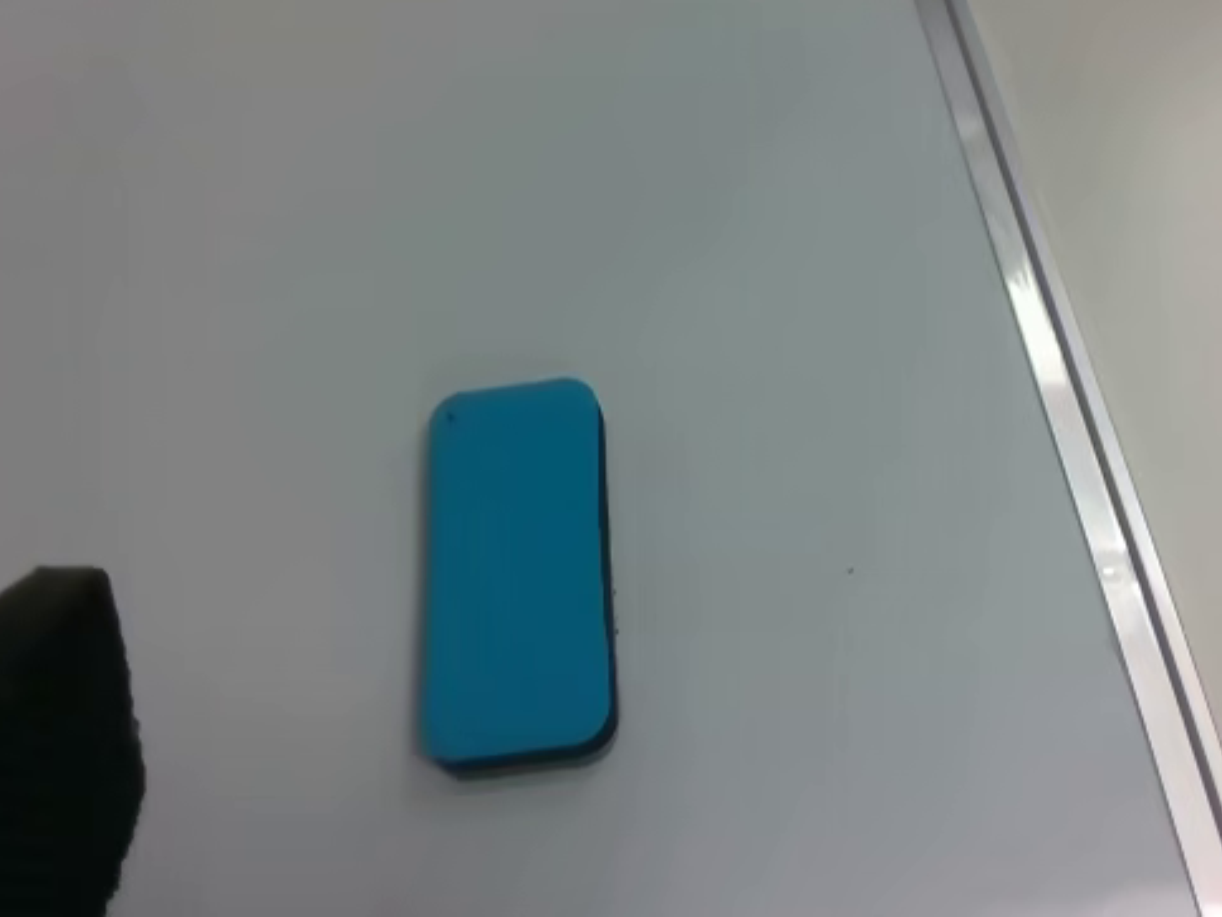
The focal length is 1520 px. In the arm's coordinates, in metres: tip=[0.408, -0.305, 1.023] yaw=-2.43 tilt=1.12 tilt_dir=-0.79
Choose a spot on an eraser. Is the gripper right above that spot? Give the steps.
Eraser: at (518, 572)
Going straight down, the gripper lands: below the picture
Error right in the picture ≈ -0.087 m
Error up in the picture ≈ 0.167 m
Picture right, in the arm's axes = (cos(yaw), sin(yaw)) = (cos(-2.43), sin(-2.43)) = (-0.757, -0.653)
Picture up, in the arm's axes = (-sin(yaw), cos(yaw)) = (0.653, -0.757)
Move = error right × picture right + error up × picture up = -0.087 × (-0.757, -0.653) + 0.167 × (0.653, -0.757) = (0.175, -0.070) m
New position = tip + move = (0.408, -0.305) + (0.175, -0.070) = (0.583, -0.375) m
Distance to move = √(0.175² + (-0.070)²) = 0.188 m
Lined up (within 0.02 m)? 0.188 ≥ 0.02, so no
